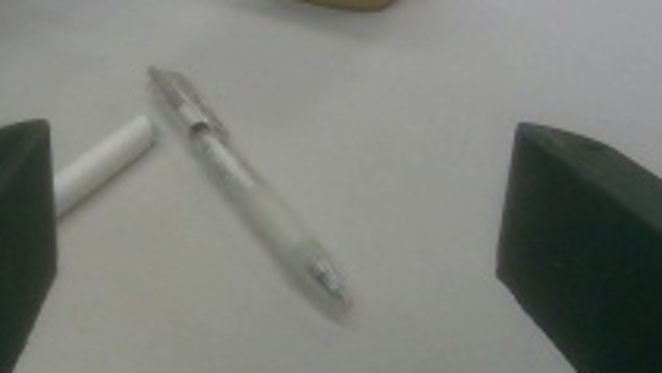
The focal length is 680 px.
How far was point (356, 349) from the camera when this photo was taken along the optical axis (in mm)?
196

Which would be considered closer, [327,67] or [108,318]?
[108,318]

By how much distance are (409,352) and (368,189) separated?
0.215 ft

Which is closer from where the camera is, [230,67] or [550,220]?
[550,220]

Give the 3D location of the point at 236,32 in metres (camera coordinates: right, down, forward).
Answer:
(-0.046, -0.075, 0.324)

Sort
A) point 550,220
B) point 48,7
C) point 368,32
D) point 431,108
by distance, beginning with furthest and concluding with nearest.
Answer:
point 48,7 > point 368,32 > point 431,108 > point 550,220

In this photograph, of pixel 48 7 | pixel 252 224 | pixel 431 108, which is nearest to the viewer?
pixel 252 224

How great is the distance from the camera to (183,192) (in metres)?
0.241

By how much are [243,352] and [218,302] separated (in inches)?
0.75

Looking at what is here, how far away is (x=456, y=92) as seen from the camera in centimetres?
28.7

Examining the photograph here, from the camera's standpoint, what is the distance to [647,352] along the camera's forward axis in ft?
0.253

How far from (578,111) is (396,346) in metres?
0.133

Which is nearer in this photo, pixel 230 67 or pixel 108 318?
pixel 108 318

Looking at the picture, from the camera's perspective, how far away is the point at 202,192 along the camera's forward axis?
0.791ft

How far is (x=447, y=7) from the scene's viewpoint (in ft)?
1.117

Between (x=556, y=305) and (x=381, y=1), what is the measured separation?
0.841ft

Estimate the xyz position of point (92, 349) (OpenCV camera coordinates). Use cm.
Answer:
(-6.9, 4.7, 19.3)

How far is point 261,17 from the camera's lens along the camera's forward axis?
336 mm

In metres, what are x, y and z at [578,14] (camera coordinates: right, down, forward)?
(0.114, -0.081, 0.335)

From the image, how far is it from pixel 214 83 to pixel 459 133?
4.10 inches

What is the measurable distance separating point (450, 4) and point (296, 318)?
0.658ft

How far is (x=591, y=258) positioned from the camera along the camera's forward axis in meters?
0.084

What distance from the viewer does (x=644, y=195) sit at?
0.265ft
